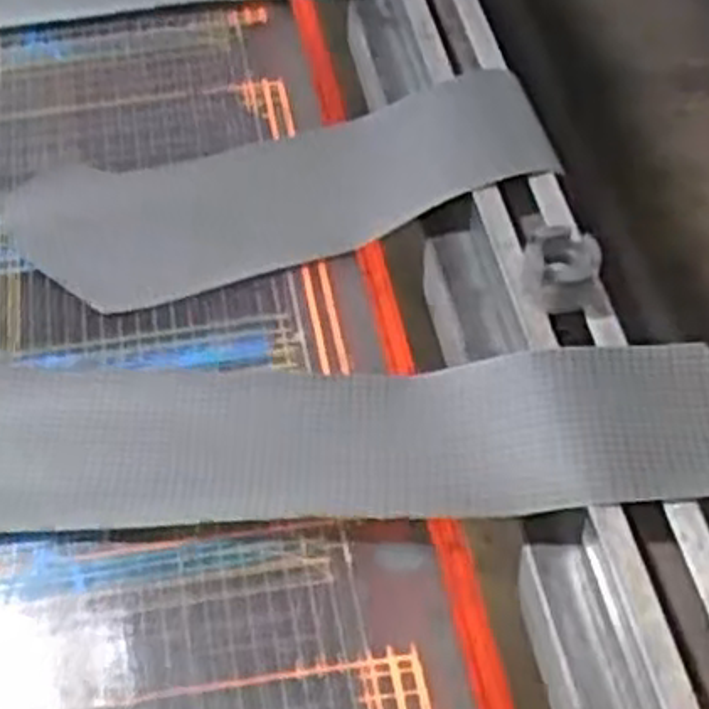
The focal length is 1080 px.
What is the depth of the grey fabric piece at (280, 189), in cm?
65.3
